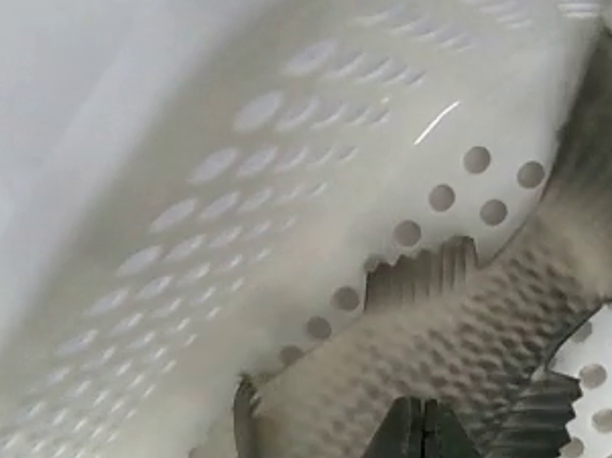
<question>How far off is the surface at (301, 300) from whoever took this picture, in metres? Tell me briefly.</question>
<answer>Along the camera's viewing axis, the surface at (301, 300) is 0.199 metres out.</answer>
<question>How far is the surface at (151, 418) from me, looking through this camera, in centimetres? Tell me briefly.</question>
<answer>The camera is separated from the surface at (151, 418) by 22.2 centimetres.</answer>
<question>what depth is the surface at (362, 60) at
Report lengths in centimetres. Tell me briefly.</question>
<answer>The range from the camera to the surface at (362, 60) is 12.8 centimetres.</answer>
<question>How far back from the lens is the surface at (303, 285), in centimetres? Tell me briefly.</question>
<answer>The surface at (303, 285) lies at roughly 19.7 centimetres from the camera.</answer>
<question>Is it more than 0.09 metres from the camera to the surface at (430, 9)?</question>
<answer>Yes</answer>
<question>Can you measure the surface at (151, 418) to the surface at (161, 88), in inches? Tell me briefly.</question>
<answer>As the crow flies, the surface at (151, 418) to the surface at (161, 88) is 5.5 inches.</answer>
